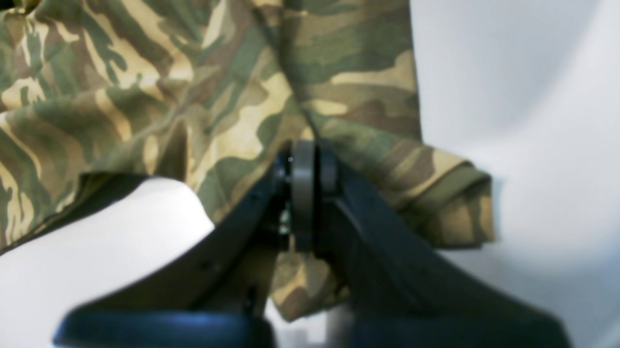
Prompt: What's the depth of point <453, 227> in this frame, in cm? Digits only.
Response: 10.6

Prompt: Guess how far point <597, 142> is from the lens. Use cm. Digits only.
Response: 9.2

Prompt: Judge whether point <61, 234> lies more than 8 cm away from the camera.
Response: yes

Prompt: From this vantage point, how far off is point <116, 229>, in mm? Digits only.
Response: 148

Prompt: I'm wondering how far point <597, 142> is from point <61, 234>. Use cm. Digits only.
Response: 26.6

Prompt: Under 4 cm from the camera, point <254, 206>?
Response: no

